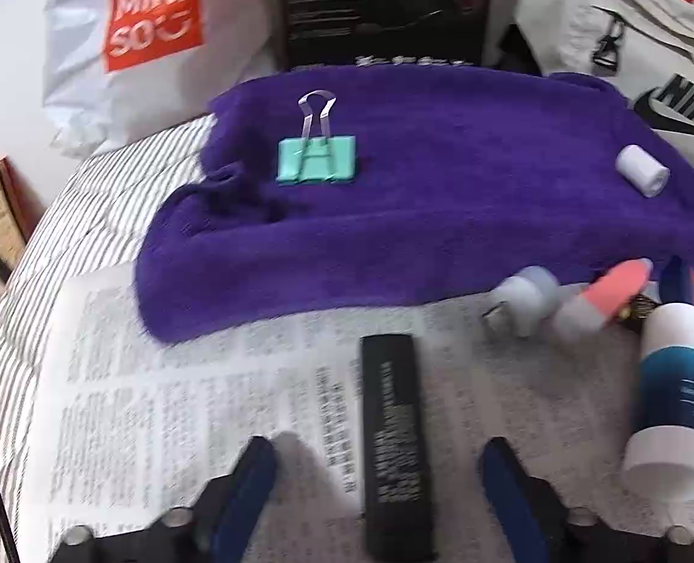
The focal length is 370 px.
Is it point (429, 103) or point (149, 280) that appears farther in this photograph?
point (429, 103)

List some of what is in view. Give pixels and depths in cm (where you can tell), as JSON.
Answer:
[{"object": "newspaper", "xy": [172, 411], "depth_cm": 12.6}, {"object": "white tape roll", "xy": [641, 169], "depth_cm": 19.2}, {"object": "purple towel", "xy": [444, 199]}, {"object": "green binder clip", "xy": [318, 157], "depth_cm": 20.1}, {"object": "grey plug", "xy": [523, 296], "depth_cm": 12.8}, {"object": "pink tube", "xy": [608, 296], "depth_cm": 11.8}]

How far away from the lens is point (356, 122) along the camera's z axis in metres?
0.257

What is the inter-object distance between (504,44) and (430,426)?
0.489 metres

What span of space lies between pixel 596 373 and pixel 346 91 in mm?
255

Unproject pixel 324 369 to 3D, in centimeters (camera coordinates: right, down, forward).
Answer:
(-0.8, 3.2, 13.5)

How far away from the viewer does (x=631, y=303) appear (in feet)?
0.438

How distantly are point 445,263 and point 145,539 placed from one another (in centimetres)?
13.0

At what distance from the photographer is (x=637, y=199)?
19.8cm

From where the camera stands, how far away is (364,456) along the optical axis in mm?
108

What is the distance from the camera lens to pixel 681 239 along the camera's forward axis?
0.434 feet

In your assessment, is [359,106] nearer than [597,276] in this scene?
No

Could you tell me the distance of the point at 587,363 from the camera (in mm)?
128

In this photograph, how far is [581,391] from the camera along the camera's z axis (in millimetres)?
120

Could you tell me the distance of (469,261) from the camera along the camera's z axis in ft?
0.451

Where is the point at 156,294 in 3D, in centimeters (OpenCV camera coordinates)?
(-7.6, 0.2, 13.5)

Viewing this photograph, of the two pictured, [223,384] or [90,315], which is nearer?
[223,384]

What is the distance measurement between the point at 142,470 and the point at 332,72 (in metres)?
0.287
